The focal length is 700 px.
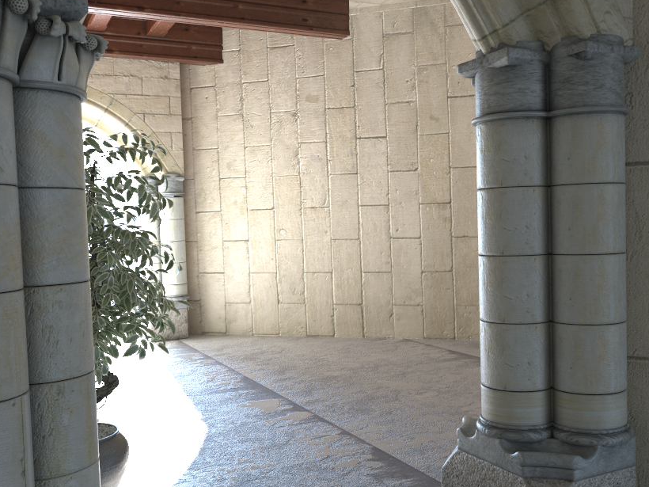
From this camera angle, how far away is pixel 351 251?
284 inches

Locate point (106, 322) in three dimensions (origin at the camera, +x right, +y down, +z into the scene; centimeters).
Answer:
(-93, 34, 300)

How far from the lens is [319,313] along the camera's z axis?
7358 millimetres

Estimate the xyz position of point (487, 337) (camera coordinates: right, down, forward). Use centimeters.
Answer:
(57, 33, 243)

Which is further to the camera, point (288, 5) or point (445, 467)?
point (288, 5)

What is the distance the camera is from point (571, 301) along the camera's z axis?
2.30 metres

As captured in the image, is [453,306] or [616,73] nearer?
[616,73]

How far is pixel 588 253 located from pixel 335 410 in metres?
2.51

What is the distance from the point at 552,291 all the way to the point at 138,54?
5897 mm

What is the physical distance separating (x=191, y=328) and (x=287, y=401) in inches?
133

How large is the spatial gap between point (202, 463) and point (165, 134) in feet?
15.4

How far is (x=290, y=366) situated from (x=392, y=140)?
2.56 meters

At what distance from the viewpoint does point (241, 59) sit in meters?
7.54

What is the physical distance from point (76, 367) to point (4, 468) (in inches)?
11.6

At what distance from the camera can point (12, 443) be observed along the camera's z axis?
5.01 ft

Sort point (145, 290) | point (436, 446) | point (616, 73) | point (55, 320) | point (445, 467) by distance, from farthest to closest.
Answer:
point (436, 446), point (145, 290), point (445, 467), point (616, 73), point (55, 320)

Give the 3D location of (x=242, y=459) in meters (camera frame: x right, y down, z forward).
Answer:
(-0.42, 1.10, 3.55)

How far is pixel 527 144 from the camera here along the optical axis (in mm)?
2332

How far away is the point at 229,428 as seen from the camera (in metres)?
4.12

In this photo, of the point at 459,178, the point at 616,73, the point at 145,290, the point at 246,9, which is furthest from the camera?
the point at 459,178

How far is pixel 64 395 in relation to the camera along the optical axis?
67.1 inches

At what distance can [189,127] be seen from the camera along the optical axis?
777cm

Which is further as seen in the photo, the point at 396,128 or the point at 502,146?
the point at 396,128
